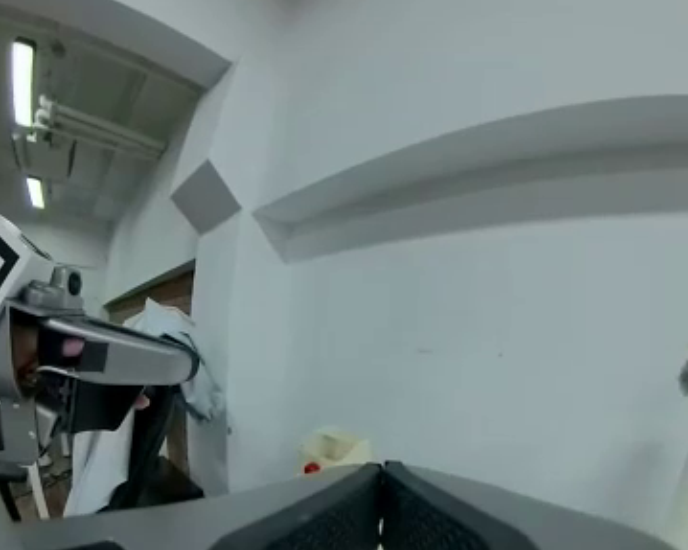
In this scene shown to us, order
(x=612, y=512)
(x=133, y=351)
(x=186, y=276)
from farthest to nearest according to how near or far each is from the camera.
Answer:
(x=186, y=276) > (x=612, y=512) > (x=133, y=351)

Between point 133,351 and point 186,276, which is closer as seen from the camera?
point 133,351

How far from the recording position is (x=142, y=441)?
44.6 centimetres

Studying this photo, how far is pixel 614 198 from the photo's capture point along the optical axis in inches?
17.43

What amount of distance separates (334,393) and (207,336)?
1.709 feet

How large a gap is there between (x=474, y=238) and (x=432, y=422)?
0.451 m

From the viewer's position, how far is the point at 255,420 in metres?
0.908

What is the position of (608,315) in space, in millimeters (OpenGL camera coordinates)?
(497, -60, -410)

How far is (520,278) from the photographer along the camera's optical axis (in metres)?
0.547

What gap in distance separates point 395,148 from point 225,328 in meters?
0.740

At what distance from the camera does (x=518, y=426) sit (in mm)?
470

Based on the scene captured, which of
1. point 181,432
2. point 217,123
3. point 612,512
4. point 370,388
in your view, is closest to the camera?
point 612,512

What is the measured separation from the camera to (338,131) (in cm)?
80.0

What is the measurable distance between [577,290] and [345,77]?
87.8cm

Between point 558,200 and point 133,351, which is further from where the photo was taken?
point 558,200

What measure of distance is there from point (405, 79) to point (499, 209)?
16.12 inches

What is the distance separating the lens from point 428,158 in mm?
652

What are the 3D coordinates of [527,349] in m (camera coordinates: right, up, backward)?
(0.373, -0.145, -0.501)

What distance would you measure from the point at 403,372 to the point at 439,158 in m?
0.530

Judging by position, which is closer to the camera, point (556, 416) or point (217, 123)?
point (556, 416)

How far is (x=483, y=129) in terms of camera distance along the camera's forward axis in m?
0.525

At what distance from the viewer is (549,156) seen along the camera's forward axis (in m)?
0.551

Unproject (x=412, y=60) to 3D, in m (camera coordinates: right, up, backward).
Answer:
(0.160, 0.571, -0.678)
